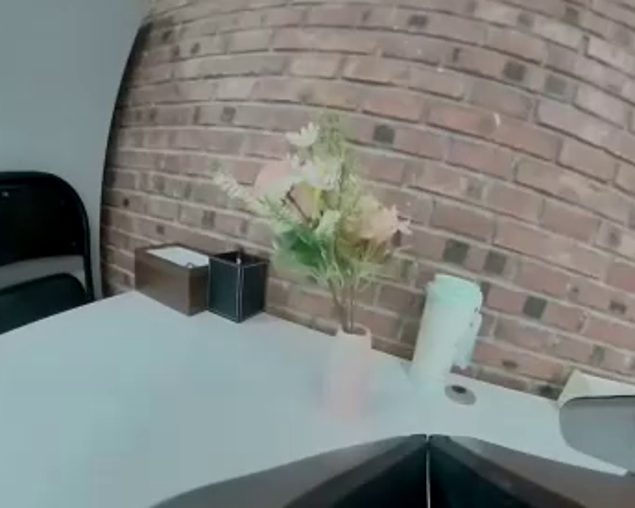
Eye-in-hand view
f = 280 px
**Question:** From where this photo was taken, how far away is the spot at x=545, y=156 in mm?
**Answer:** About 370 millimetres from the camera.

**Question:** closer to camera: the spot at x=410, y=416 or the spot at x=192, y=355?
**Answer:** Going with the spot at x=410, y=416.

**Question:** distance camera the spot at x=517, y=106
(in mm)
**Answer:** Its depth is about 385 millimetres.

